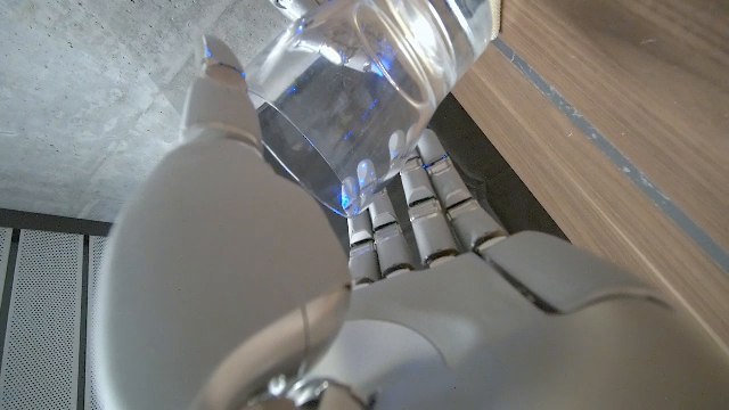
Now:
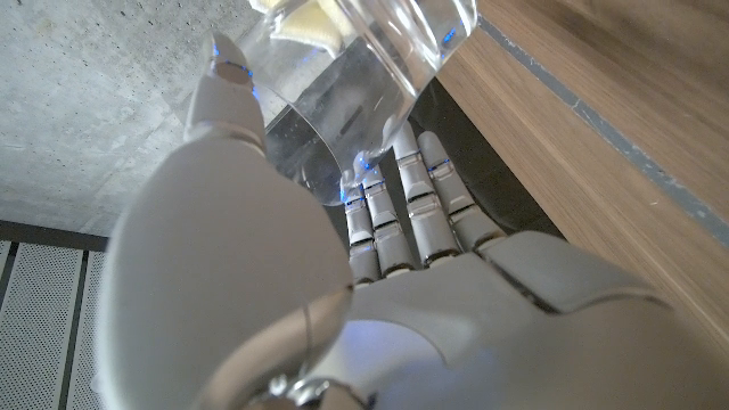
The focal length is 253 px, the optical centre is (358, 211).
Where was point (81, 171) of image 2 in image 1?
[75, 156]
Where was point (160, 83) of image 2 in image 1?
[146, 63]
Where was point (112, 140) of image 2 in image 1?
[103, 123]
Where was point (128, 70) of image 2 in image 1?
[113, 50]
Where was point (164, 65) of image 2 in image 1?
[149, 44]
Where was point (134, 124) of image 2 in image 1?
[124, 106]
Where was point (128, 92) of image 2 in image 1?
[115, 73]
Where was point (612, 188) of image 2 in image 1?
[545, 128]
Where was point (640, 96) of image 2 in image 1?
[548, 45]
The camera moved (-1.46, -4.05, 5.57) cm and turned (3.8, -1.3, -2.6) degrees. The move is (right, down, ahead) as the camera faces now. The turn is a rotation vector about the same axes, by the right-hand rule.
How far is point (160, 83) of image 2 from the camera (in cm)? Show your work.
In image 1: (146, 63)
Lens distortion: small, but non-square pixels can throw off triangulation
Estimated depth ≈ 83.4 cm
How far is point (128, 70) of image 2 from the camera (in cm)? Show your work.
In image 1: (113, 50)
Lens distortion: small, but non-square pixels can throw off triangulation
Estimated depth ≈ 77.8 cm
